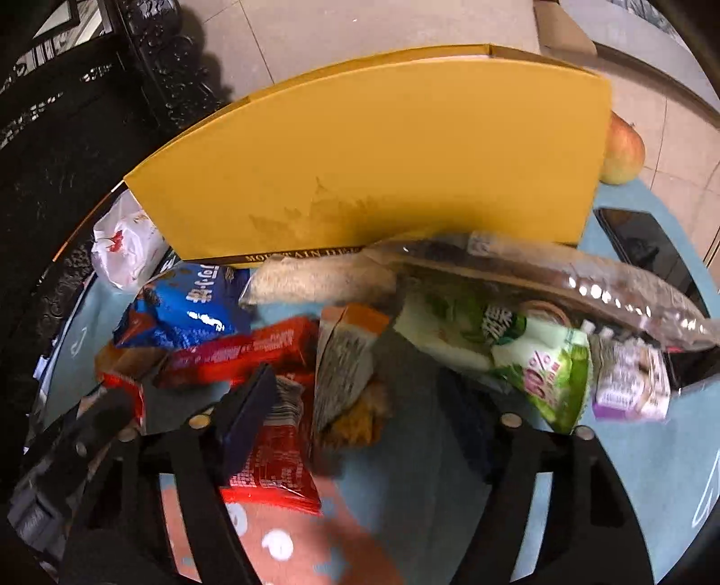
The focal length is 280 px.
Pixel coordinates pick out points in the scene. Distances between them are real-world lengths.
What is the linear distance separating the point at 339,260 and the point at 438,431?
0.108 metres

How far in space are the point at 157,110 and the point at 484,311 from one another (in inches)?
24.36

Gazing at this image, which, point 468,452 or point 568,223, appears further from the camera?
point 568,223

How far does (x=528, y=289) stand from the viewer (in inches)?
3.29

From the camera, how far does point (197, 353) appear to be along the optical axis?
0.154 m

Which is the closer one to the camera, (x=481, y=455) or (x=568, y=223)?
(x=481, y=455)

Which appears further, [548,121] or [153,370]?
[153,370]

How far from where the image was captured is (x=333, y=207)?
5.85 inches

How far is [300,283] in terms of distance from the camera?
0.529 feet

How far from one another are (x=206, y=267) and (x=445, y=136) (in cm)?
18.3

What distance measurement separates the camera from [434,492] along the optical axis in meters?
0.092

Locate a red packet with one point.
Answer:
[275, 459]

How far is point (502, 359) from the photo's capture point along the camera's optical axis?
9.2 cm

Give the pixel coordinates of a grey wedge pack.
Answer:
(342, 365)

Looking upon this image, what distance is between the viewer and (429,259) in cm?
10.6

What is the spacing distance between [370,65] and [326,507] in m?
0.385

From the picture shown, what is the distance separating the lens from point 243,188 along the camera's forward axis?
147 mm

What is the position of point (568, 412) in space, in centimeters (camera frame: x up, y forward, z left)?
(-4.4, 7.3, -7.8)

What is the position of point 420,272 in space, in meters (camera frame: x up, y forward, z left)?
(0.009, 0.111, -0.026)
